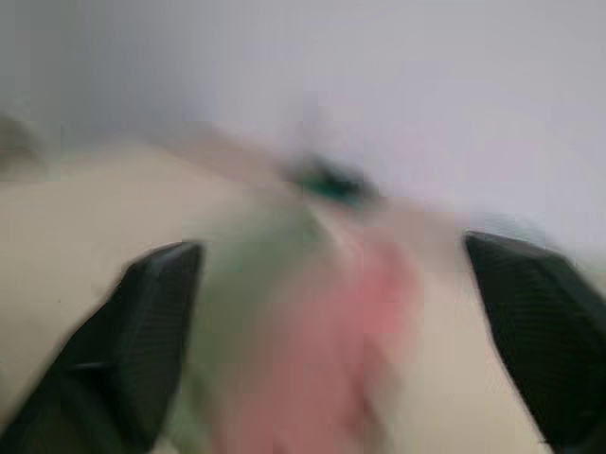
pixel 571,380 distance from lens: 63 millimeters
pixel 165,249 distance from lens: 85 millimeters
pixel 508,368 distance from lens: 81 millimeters
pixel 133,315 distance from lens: 64 millimeters
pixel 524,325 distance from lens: 75 millimeters
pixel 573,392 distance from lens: 63 millimeters
